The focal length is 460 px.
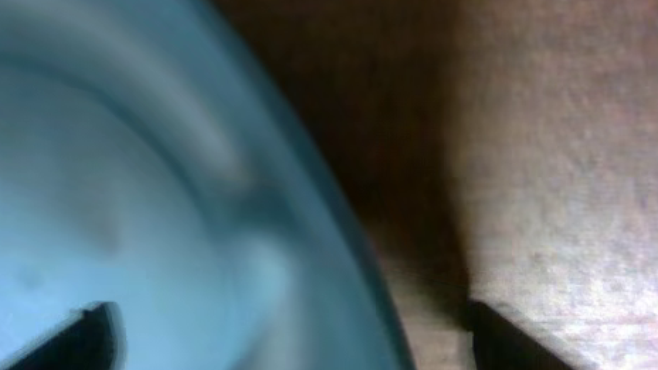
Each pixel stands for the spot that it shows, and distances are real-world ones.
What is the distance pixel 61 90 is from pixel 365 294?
0.081 m

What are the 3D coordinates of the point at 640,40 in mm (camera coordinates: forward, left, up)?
(82, -52, 25)

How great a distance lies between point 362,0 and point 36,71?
7.1cm

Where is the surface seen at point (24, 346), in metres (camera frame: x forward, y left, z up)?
(0.124, 0.086, -0.046)

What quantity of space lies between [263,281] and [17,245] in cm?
6.5

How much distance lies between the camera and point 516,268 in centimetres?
10.1

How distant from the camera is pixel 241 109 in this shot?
0.094m

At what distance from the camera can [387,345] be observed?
0.109m

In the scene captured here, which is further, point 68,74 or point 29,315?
point 29,315

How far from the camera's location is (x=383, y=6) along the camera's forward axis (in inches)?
3.38

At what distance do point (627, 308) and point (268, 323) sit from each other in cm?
7.5

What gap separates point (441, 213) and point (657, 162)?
3.8 cm

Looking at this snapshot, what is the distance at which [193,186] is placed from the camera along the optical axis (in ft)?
0.325

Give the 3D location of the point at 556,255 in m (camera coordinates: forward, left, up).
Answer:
(0.098, -0.045, -0.014)

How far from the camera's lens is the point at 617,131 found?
8.8cm

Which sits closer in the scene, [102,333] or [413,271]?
[102,333]

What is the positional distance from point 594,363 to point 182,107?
0.338 ft

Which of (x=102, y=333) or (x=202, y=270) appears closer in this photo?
(x=102, y=333)

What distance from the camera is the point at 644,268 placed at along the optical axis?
9.7cm

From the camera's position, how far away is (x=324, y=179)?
9.9 centimetres

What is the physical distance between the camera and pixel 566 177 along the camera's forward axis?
9.2 cm
